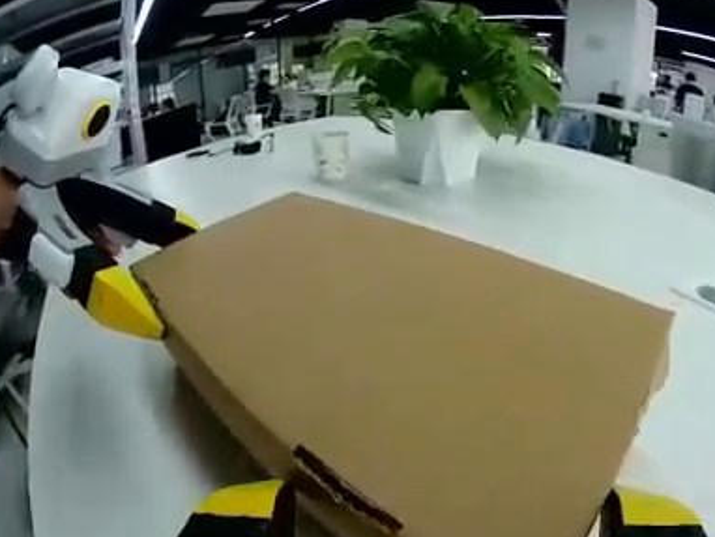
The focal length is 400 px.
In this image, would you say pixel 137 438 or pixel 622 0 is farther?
pixel 622 0

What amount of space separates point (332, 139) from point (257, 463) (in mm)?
585

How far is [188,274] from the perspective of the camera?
20.7 centimetres

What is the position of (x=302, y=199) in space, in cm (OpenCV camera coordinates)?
(-4.1, -5.0, 28.2)

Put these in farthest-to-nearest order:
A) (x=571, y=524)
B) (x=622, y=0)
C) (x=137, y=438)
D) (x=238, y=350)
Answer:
(x=622, y=0), (x=137, y=438), (x=238, y=350), (x=571, y=524)

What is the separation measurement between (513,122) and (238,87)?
265.80 inches

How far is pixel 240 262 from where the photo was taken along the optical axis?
210 millimetres

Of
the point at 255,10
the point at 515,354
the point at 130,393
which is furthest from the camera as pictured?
the point at 255,10

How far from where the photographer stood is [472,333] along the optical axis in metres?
0.136

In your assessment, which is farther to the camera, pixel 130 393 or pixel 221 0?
pixel 221 0

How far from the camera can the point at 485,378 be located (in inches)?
4.54

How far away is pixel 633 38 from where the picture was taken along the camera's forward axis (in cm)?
355.8

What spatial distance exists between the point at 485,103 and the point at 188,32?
697.4 centimetres

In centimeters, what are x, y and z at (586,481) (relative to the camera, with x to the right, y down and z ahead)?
(5.6, 5.4, 7.7)

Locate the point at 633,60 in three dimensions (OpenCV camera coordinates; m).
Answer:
(3.355, -2.868, 3.696)

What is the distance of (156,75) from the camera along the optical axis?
5514mm

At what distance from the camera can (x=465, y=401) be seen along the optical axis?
0.359 feet

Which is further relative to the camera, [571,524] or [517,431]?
[517,431]

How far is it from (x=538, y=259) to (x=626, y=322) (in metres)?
0.274

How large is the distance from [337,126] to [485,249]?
1.360 meters

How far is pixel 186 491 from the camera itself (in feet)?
0.620

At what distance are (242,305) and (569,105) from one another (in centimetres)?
388.4

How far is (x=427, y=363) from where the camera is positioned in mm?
126
